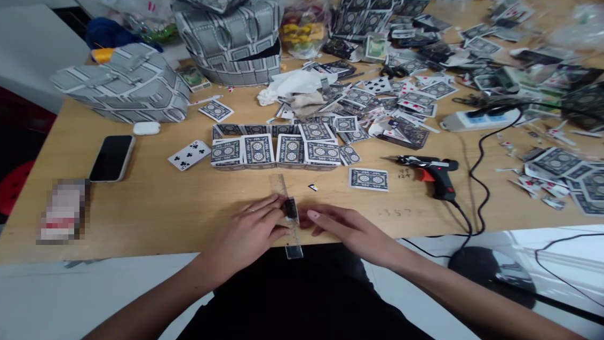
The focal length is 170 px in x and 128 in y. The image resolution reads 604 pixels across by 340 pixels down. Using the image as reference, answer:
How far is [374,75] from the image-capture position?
0.486m

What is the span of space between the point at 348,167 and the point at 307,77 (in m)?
0.305

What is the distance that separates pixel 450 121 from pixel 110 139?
3.156 ft

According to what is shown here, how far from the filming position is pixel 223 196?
325mm

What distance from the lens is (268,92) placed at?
1.252ft

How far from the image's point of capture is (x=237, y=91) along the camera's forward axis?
416mm

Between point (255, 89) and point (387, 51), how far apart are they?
1.366 feet

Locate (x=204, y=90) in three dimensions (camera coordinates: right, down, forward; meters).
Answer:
(-0.266, -0.288, 0.402)

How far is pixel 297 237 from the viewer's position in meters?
0.329

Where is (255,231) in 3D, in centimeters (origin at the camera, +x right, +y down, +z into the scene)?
(-6.9, 11.8, 24.1)

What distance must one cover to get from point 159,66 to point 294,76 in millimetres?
300

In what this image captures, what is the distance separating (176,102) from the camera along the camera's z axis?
32.5 centimetres

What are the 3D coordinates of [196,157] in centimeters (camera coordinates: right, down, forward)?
(-24.0, -3.8, 34.1)

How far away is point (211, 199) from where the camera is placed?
319mm

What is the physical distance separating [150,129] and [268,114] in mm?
298

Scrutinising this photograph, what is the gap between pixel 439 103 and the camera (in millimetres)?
479

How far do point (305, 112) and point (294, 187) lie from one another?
232 millimetres

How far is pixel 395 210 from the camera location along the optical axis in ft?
1.221
